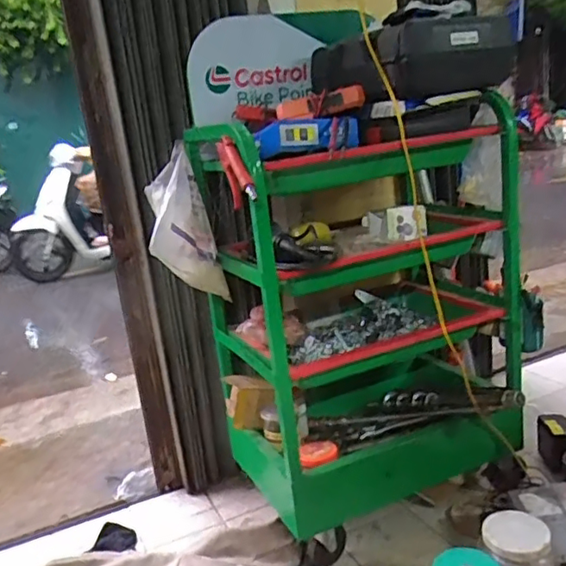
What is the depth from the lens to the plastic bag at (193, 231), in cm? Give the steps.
Edges: (176, 140), (225, 301)
True span parallel to the image plane ≈ 35.3 cm
Span in the image = √((225 − 176)² + (301 − 140)²) = 168 px
Focal length ≈ 590 px
Depth = focal length × true span ÷ span in the image = 590 × 35.3 ÷ 168 = 124.0 cm
